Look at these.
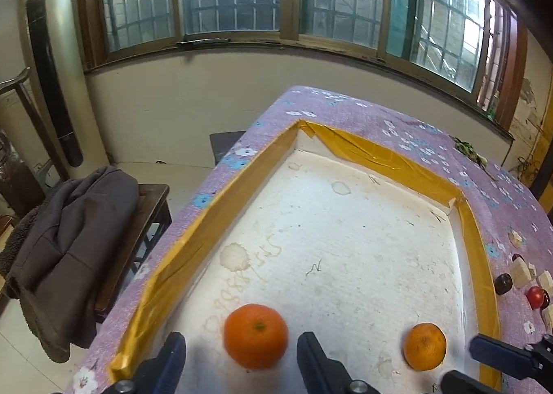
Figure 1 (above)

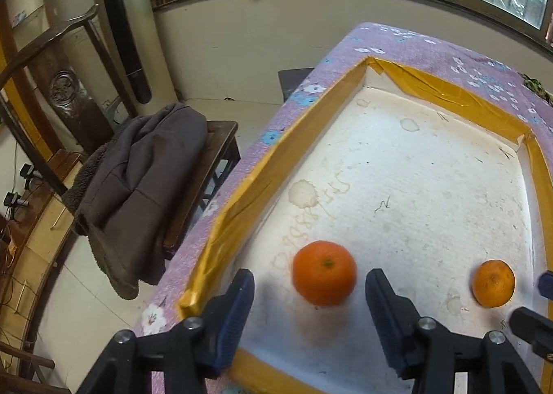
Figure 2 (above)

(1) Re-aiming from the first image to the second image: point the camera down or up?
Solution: Down
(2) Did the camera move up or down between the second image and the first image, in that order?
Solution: Up
